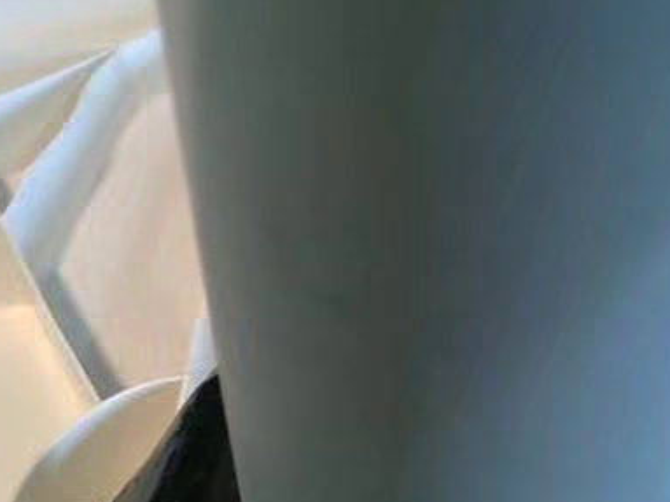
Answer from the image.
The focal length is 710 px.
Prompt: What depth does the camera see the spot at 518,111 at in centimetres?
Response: 4.2

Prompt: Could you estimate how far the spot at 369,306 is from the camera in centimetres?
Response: 5.0

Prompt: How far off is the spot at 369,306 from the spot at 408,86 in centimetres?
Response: 1.6

